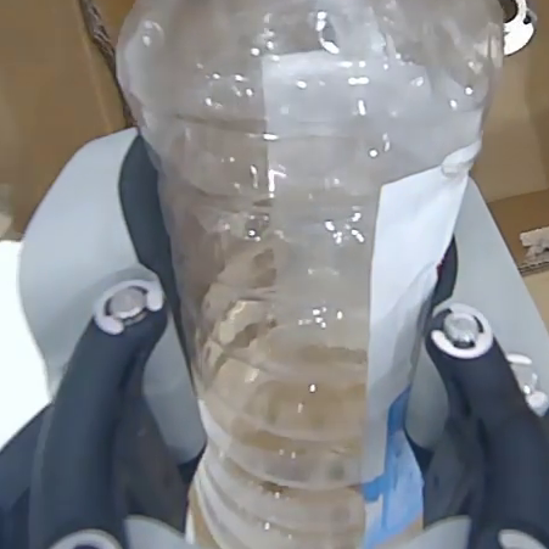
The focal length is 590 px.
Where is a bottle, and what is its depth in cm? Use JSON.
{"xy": [308, 65], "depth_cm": 8.0}
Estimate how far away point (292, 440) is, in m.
0.111
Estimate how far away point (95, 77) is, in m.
0.249
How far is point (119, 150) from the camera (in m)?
0.115
